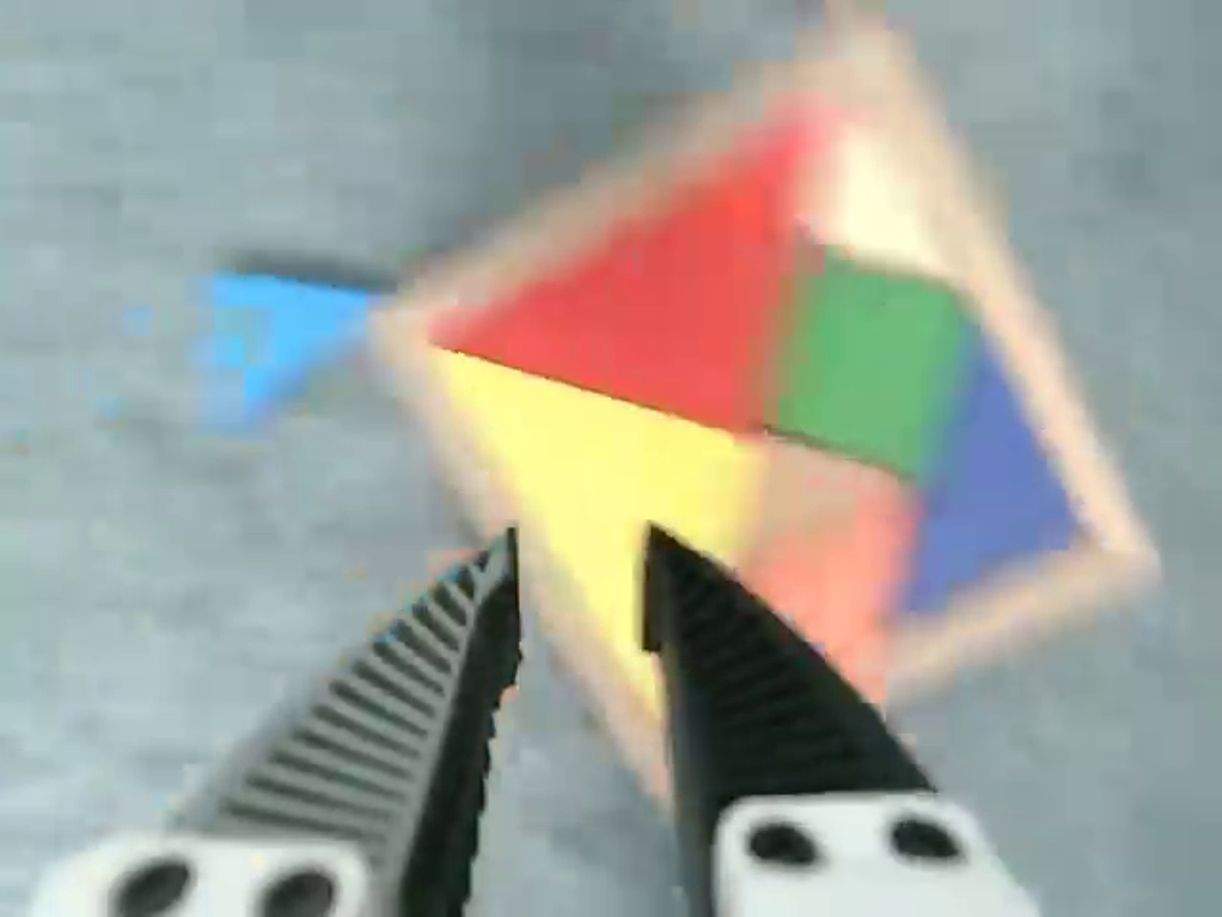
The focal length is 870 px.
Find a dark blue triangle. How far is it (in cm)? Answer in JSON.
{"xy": [999, 507], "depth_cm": 17.7}
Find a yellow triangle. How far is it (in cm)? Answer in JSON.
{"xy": [592, 467], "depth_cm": 17.9}
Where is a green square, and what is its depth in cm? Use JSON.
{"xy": [871, 362], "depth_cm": 16.8}
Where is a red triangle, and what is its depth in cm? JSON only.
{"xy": [659, 319], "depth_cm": 17.2}
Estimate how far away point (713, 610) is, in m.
0.109
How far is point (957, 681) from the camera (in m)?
0.193
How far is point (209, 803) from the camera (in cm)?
7.8
